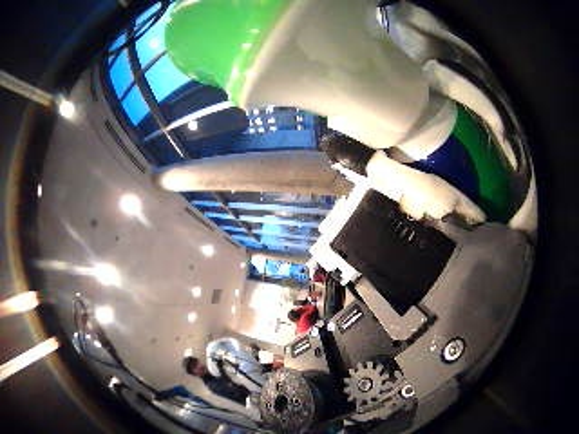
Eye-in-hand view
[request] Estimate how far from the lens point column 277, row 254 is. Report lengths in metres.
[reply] 6.27
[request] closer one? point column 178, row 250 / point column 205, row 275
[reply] point column 178, row 250
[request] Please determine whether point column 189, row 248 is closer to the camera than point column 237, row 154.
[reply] no
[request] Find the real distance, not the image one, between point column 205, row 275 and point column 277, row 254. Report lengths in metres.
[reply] 3.26
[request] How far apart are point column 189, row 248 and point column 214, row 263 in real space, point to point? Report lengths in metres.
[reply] 1.32
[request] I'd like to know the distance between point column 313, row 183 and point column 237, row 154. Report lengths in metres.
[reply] 1.16
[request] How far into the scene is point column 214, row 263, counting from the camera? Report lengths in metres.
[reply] 4.50
